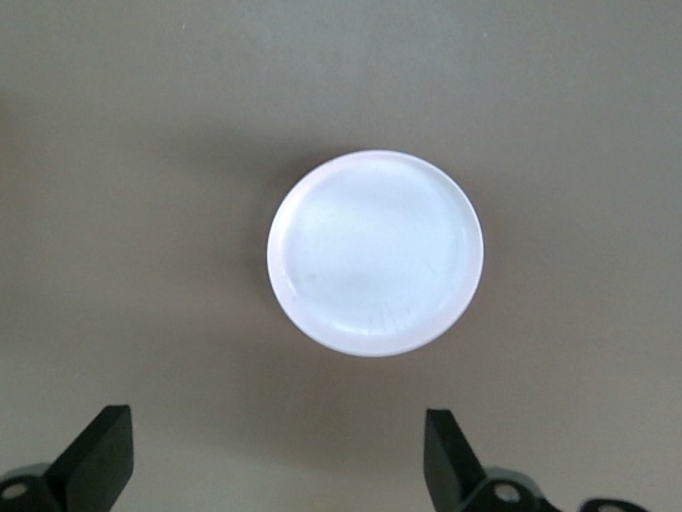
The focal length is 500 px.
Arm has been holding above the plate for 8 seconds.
In this picture, how far from the camera is the point at <74, 326>? Reply in plain English.
The point at <74, 326> sits about 19 in away.
Guess how far the point at <201, 277> is from the lens. Reply in plain English.
18 in.
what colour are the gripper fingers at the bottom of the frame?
The gripper fingers are black.
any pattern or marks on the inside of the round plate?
No printed pattern, just a few faint scratch-like marks, mostly near the lower edge.
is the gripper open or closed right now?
Open, fingers wide apart.
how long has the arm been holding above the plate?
It has been holding there for 8 seconds.
9.6 in — is the point at <600, 230> closer than that to the camera? Answer yes or no.
No
